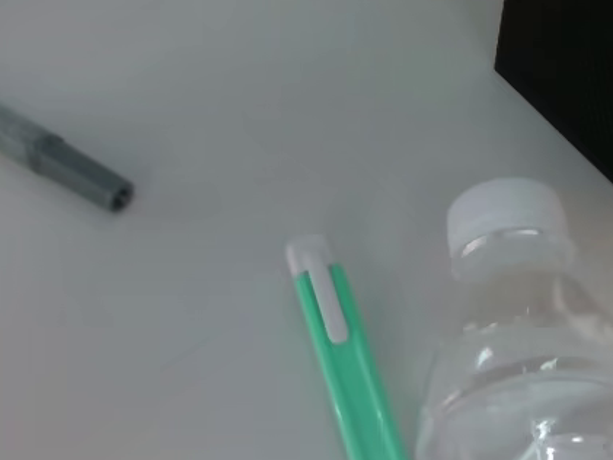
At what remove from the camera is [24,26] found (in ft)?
1.077

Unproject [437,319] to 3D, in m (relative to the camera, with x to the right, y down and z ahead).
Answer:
(0.039, 0.027, 0.264)

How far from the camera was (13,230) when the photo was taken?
0.290 meters

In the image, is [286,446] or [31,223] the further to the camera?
[31,223]

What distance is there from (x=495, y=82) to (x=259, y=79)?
82mm

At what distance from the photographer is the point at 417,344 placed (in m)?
0.261

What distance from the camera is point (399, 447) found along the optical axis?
24.3 cm

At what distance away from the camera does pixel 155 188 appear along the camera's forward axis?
29.3 cm

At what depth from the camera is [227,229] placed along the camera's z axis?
0.283 m

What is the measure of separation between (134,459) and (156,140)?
106 millimetres

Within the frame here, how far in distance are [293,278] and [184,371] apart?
0.140 ft

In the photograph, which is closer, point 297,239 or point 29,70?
point 297,239

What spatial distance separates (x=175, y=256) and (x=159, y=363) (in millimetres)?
35

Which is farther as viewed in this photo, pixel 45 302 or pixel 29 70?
pixel 29 70

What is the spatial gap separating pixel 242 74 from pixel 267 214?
5.7cm

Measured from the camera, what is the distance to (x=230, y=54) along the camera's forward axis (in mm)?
315

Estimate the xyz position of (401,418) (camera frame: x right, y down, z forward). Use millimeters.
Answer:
(27, 54, 251)

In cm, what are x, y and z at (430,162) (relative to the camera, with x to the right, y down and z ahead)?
(4.1, -2.2, 28.9)

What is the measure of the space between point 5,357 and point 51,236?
0.133ft

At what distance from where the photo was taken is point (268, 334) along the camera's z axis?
0.873 feet

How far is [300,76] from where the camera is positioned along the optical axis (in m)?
0.308
